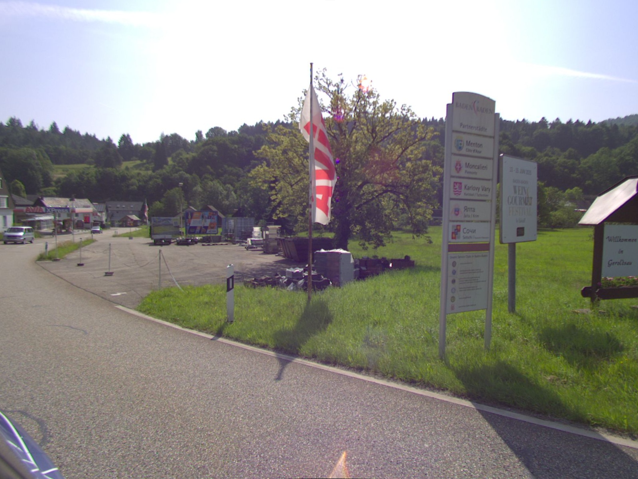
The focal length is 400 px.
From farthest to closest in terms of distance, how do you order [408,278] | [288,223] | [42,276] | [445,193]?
[288,223] → [42,276] → [408,278] → [445,193]

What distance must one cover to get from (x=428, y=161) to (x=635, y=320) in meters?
17.6

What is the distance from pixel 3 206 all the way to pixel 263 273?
61.2 m

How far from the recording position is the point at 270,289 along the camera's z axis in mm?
11334

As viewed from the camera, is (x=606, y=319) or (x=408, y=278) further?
(x=408, y=278)

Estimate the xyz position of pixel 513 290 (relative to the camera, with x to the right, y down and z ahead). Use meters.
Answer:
(4.69, 1.20, 9.41)

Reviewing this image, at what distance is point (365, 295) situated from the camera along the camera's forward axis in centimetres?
962

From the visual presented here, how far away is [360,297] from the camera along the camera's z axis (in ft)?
30.8

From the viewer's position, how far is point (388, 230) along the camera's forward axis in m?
20.4

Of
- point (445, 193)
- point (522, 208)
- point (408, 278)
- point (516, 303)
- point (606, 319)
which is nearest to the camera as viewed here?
point (445, 193)

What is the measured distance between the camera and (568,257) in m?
30.5

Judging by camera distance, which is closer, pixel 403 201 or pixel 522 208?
pixel 403 201

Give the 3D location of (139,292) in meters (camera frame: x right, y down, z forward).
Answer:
(-5.74, 1.66, 12.96)

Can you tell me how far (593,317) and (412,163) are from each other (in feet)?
63.0

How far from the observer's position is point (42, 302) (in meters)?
10.7

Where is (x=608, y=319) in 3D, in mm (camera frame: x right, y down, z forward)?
(4829, 1299, 6461)

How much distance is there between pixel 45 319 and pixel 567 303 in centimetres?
1103

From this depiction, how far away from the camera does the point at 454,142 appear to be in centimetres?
479

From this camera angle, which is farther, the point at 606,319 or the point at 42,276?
the point at 42,276

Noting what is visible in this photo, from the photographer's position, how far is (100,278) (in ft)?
55.2

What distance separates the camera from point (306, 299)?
989 cm

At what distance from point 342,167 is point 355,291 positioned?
12422 mm

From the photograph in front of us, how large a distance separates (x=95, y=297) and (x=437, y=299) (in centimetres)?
962
